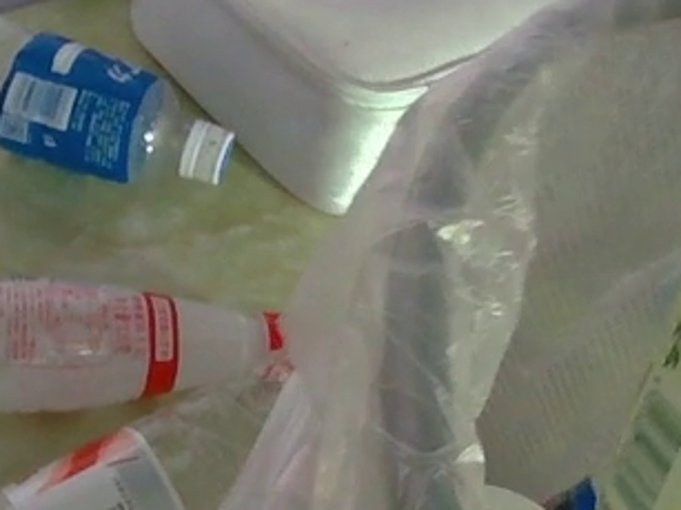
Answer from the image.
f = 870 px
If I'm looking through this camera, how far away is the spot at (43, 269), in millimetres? 430 mm.
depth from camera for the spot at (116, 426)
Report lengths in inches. 15.3 in.
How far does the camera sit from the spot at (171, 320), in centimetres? 37.9 cm.
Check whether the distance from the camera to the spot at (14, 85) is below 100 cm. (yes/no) Yes.
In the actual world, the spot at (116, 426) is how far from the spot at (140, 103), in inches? 6.2 in.
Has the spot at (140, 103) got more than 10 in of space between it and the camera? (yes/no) Yes.
